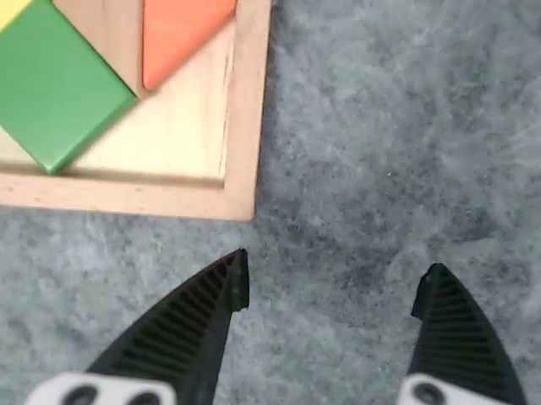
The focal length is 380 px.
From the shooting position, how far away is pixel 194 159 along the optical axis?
0.126 meters

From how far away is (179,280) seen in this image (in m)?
0.137

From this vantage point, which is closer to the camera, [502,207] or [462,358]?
[462,358]

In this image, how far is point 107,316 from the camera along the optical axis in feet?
0.450

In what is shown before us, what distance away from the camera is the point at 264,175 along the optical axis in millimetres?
131

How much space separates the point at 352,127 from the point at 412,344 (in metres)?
0.085

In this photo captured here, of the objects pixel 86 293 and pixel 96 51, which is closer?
pixel 96 51

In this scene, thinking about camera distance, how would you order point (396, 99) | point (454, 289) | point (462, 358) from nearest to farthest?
1. point (462, 358)
2. point (454, 289)
3. point (396, 99)

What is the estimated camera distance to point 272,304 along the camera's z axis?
0.460 ft

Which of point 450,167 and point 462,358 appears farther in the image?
point 450,167

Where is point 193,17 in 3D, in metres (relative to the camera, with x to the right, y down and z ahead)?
(-0.021, -0.052, 0.110)

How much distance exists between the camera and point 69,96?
0.368ft

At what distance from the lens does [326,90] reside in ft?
0.413

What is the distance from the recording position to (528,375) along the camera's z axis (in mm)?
153

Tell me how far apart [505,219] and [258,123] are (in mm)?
96

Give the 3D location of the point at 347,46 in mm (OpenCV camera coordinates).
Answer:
(26, -49, 123)

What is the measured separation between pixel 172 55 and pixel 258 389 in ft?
0.400

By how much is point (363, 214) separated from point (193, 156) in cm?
6.2

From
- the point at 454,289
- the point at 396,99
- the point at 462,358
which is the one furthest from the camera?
the point at 396,99

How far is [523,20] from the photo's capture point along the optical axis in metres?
0.125

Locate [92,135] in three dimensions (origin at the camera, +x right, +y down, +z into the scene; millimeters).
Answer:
(-52, -19, 116)

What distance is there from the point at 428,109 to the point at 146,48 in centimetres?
9.1
